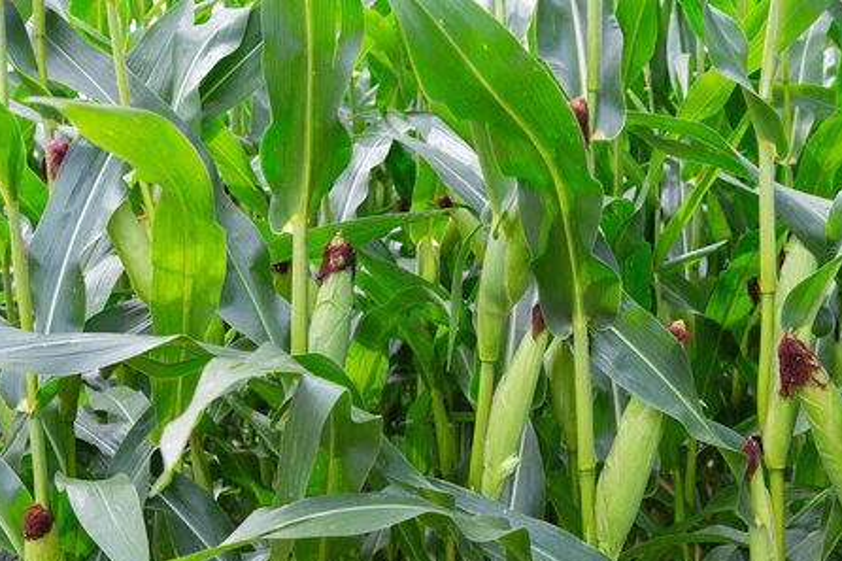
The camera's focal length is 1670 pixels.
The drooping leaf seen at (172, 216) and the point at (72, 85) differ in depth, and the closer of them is the drooping leaf seen at (172, 216).
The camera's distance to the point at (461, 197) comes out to 1.8 metres.
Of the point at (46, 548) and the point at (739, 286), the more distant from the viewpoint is the point at (739, 286).
